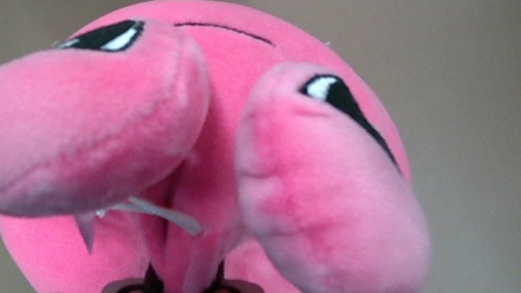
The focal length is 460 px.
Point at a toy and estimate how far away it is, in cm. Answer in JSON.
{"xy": [190, 136], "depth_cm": 12.8}
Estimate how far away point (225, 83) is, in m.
0.141
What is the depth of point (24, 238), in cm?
17.3
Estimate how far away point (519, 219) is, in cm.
42.6
